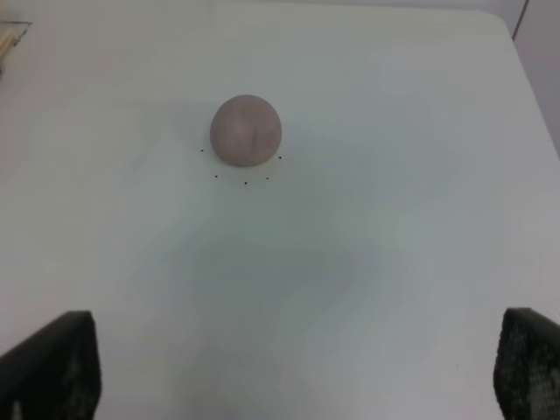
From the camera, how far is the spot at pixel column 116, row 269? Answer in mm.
Estimated at 426 mm.
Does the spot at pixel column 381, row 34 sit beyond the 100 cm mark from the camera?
no
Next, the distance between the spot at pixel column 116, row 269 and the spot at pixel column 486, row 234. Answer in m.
About 0.309 m apart.
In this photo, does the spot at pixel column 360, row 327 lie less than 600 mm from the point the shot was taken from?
yes
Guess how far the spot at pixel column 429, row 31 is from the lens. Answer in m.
0.663 m from the camera.
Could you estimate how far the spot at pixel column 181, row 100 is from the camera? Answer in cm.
Depth: 56.8 cm.
